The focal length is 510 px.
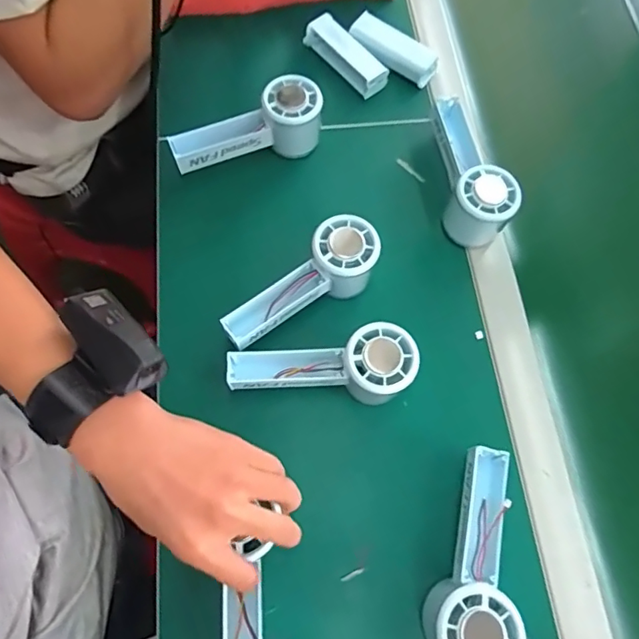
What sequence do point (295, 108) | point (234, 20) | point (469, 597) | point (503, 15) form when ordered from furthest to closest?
point (503, 15) > point (234, 20) > point (295, 108) > point (469, 597)

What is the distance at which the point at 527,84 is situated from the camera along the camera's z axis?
6.326ft

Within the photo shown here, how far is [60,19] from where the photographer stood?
0.407 m

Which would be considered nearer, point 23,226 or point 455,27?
point 23,226

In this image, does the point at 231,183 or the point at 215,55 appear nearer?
the point at 231,183

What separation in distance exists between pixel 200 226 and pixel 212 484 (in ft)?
0.999

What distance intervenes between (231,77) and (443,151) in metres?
0.280

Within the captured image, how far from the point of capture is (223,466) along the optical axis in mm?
324

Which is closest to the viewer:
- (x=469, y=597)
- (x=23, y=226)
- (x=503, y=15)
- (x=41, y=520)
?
(x=469, y=597)

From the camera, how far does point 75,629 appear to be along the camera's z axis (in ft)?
1.326

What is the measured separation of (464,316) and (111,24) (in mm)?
391

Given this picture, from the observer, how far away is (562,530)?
0.408m

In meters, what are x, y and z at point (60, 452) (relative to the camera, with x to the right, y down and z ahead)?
(-0.234, 0.120, 0.467)

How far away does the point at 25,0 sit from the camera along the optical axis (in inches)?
15.21

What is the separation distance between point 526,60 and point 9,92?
184.7 cm

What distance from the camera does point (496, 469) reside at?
1.333ft

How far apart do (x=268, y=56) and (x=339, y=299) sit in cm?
33.8

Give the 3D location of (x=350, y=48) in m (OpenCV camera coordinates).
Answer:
(0.035, -0.305, 0.574)

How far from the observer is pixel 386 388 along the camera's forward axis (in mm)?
395

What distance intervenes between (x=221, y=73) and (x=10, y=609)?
1.847 feet

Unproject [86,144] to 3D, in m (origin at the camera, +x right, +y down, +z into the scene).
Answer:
(-0.288, -0.217, 0.636)

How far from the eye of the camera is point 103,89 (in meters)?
0.461

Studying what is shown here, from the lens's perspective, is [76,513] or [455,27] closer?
[76,513]
